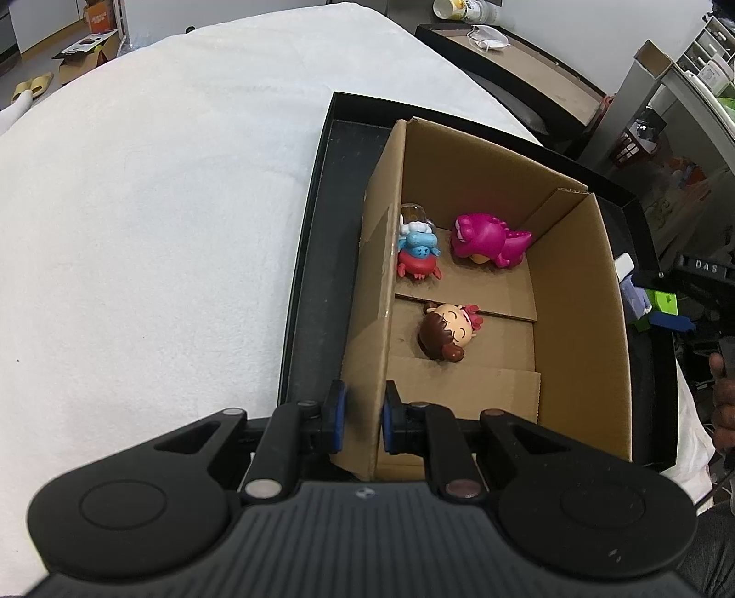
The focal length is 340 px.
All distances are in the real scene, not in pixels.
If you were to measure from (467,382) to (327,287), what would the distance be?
112 millimetres

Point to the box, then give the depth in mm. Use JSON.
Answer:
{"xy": [579, 294], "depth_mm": 192}

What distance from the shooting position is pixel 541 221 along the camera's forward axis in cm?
22.7

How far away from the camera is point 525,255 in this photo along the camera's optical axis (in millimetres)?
262

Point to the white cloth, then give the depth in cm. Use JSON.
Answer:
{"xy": [161, 207], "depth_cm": 23.0}

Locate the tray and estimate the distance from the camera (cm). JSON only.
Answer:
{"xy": [312, 257], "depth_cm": 23.6}

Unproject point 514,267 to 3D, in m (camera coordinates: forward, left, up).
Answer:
(0.253, -0.119, 0.032)

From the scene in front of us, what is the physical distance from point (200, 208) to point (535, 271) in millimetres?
269

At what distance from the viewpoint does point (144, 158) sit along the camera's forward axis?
0.800 ft

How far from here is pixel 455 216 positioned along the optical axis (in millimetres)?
242

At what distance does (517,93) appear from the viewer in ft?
1.385

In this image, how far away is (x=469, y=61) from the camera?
0.432 m

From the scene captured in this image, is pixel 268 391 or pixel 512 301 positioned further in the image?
pixel 512 301

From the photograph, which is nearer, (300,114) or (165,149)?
(165,149)

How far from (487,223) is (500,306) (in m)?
0.062

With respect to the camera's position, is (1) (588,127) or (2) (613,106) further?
(1) (588,127)

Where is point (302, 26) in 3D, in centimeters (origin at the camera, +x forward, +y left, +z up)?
(37.5, 9.1, 41.6)

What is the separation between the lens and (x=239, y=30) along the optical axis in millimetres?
350

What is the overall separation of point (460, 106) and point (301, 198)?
0.249 m

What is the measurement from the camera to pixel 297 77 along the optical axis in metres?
0.318
